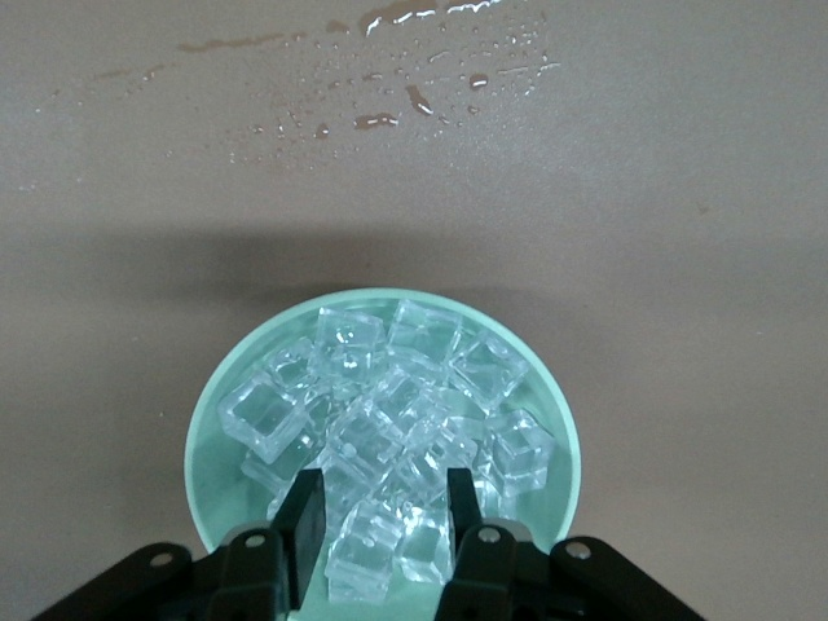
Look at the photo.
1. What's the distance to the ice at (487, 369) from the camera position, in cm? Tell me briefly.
Looks like 17.8 centimetres.
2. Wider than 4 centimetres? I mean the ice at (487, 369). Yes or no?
No
